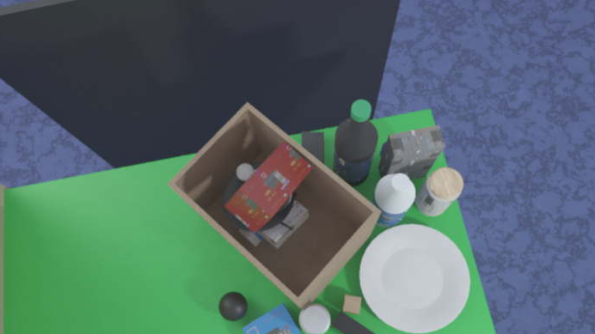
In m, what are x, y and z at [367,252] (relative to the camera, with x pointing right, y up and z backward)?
(0.137, -0.169, -0.973)

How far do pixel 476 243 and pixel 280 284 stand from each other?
48.04 inches

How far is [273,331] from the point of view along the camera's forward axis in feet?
3.040

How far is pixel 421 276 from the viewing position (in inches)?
38.25

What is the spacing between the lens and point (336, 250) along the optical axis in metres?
0.997

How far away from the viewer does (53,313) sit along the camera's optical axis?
98.6cm

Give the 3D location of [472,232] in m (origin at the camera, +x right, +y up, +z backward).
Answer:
(0.629, -0.236, -1.800)

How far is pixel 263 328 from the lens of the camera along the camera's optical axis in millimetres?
929

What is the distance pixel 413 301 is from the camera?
95.7cm

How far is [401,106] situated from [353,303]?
119.0 cm

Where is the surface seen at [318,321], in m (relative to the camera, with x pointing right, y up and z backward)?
(0.036, -0.262, -0.829)

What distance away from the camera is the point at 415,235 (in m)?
0.987

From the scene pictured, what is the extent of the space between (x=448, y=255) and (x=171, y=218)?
0.569m

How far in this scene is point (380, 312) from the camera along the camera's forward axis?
93.8cm

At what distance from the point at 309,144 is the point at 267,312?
1.165ft

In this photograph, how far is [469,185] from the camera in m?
1.856
